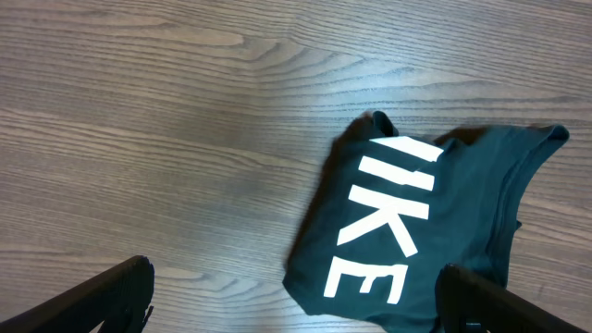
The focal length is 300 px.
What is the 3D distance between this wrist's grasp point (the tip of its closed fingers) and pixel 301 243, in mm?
246

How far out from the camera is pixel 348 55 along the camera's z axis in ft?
1.06

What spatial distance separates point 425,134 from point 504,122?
0.09 metres

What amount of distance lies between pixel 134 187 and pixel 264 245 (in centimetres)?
16.8

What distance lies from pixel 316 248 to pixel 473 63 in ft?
0.86

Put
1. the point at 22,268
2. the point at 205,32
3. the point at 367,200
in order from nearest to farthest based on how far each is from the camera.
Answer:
the point at 367,200 → the point at 205,32 → the point at 22,268

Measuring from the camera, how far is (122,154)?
344 millimetres

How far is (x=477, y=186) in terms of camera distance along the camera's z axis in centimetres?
32.8

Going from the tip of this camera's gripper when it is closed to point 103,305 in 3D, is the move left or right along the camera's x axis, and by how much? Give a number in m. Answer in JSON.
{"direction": "left", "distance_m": 0.046}

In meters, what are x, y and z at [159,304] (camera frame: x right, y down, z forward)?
(-0.176, 0.176, 0.381)

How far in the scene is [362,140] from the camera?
305 millimetres

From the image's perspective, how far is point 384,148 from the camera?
0.30 metres

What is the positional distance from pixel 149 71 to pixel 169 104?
41 mm

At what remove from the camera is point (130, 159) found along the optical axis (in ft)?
1.13

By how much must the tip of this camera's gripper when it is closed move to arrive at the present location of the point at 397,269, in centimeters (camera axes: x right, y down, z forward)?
(10.4, 7.2, 21.4)

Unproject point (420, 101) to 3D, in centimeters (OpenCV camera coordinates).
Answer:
(13.7, -7.3, 33.2)

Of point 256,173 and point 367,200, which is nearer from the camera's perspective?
point 367,200

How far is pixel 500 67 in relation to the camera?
0.33 m

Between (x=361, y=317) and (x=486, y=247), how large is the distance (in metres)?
0.17

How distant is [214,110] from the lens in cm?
33.4

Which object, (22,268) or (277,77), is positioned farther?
(22,268)

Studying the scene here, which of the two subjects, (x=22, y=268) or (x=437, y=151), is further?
(x=22, y=268)

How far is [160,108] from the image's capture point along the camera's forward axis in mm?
334

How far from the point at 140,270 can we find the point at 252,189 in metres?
0.26

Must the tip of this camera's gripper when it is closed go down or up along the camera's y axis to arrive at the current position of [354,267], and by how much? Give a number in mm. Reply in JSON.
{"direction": "down", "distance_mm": 67}

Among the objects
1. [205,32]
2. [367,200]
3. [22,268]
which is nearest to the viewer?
[367,200]

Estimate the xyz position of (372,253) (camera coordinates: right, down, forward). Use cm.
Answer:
(7.5, 8.7, 30.1)
